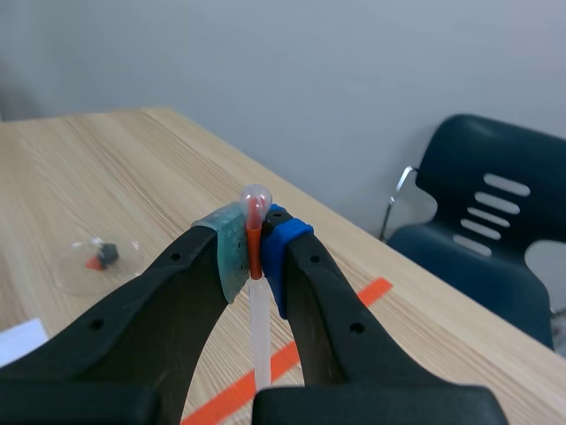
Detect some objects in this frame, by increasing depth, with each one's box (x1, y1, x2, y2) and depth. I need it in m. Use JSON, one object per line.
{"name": "small black object", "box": [0, 226, 508, 425], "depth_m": 0.065}
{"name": "orange tape strip", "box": [181, 278, 392, 425], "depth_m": 0.283}
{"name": "white paper", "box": [0, 319, 48, 367], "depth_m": 0.293}
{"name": "clear petri dish", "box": [53, 235, 143, 296], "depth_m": 0.362}
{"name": "small black object", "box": [97, 243, 119, 269], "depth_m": 0.370}
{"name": "small red object", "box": [85, 256, 103, 271], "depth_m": 0.380}
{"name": "dark blue plastic chair", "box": [387, 115, 566, 348], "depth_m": 0.864}

